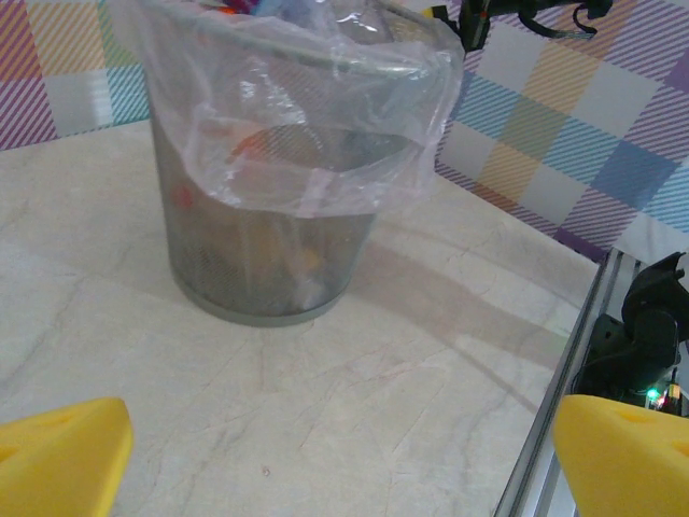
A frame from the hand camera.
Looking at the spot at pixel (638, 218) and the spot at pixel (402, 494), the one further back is the spot at pixel (638, 218).
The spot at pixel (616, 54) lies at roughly 24.3 inches from the camera.
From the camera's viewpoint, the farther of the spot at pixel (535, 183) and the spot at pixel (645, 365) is the spot at pixel (535, 183).
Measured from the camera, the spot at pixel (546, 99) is 27.4 inches away.
